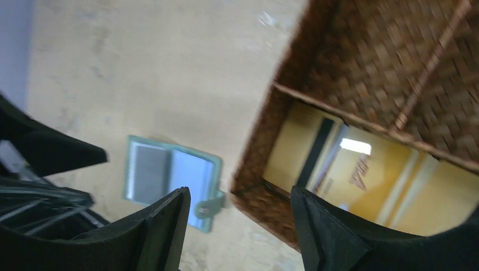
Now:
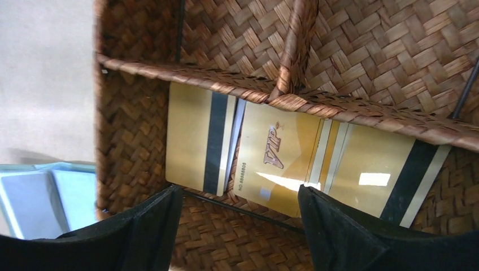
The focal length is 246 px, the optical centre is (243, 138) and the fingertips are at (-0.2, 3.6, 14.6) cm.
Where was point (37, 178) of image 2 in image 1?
[160, 152]
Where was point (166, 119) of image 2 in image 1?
[278, 132]
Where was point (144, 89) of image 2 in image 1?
[279, 109]
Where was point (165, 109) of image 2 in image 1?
[280, 125]
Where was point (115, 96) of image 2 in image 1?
[268, 109]
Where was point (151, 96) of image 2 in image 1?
[280, 113]
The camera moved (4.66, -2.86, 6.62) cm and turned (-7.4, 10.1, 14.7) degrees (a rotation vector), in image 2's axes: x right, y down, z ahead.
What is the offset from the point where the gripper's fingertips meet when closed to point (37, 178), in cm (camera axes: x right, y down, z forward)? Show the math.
In image 1: (160, 152)
Lens distortion: small
Corrected for the turn = (160, 152) rotated by (7.4, -10.1, -14.7) degrees = (112, 148)
Parallax in x = 112 - 37 = 75 px
Pixels from centre = 112 - 243 = -131 px
Depth = (focal length × move right - pixels from centre × move ahead) / parallax = (246 × 4.66 - (-131) × 6.62) / 75 = (1146.36 - (-867.22)) / 75 = 2013.58 / 75 = 26.8 cm
Right of the camera ≈ -22.8 cm
Down from the camera ≈ 4.4 cm
From the fingertips = (right, down, depth) - fingertips = (-22.8, 4.4, 26.8) - (-0.2, 3.6, 14.6) = (-22.6, 0.8, 12.2) cm
Is that point where the fingertips would close? no
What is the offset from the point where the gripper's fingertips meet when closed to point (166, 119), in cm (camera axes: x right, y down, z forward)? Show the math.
In image 1: (278, 132)
Lens distortion: small
Corrected for the turn = (278, 132) rotated by (7.4, -10.1, -14.7) degrees = (228, 97)
Parallax in x = 228 - 166 = 62 px
Pixels from centre = 228 - 243 = -15 px
Depth = (focal length × move right - pixels from centre × move ahead) / parallax = (246 × 4.66 - (-15) × 6.62) / 62 = (1146.36 - (-99.3)) / 62 = 1245.66 / 62 = 20.1 cm
Right of the camera = (x - centre x) × depth / focal length = (166 - 243) × 20.1 / 246 = -6.3 cm
Down from the camera = (y - centre y) × depth / focal length = (119 - 138) × 20.1 / 246 = -1.6 cm
From the fingertips = (right, down, depth) - fingertips = (-6.3, -1.6, 20.1) - (-0.2, 3.6, 14.6) = (-6.1, -5.2, 5.5) cm
Is that point where the fingertips would close? no
